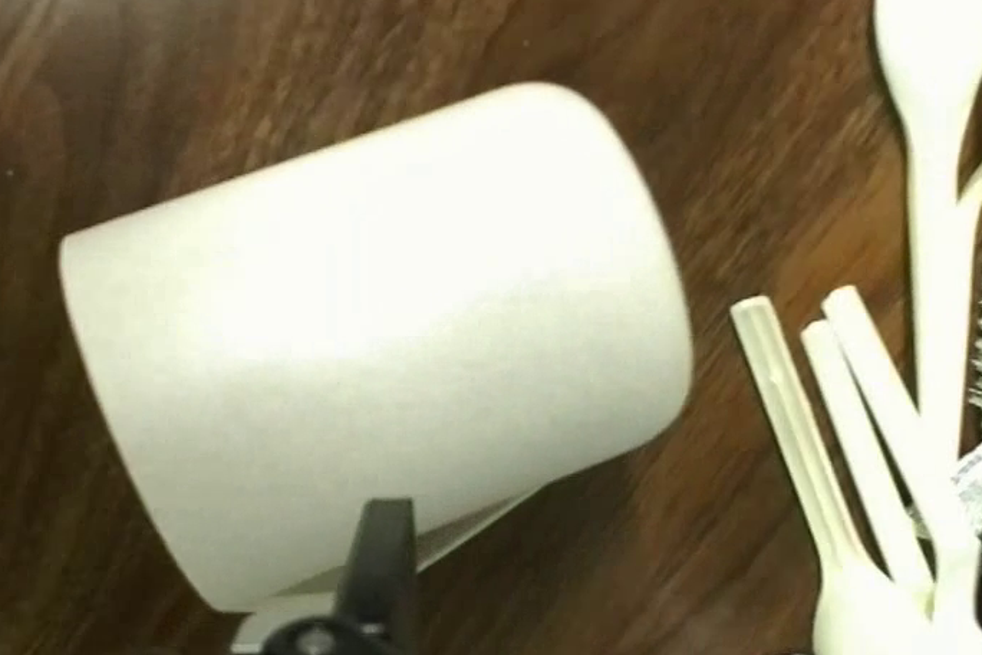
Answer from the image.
the cup seen at (379, 323) width: 10.0 centimeters
